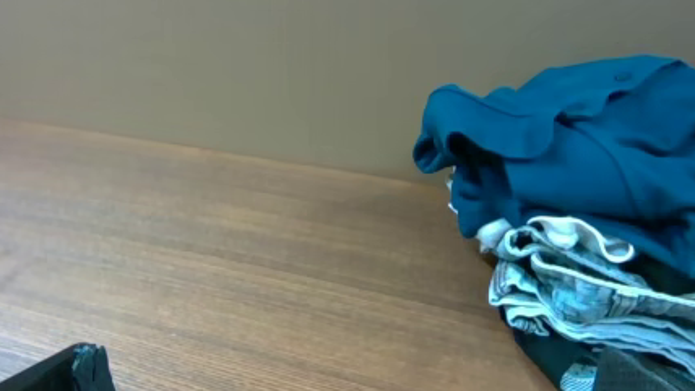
Tell me how far the end effector's fingertips are from the blue cloth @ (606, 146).
About 319 mm.
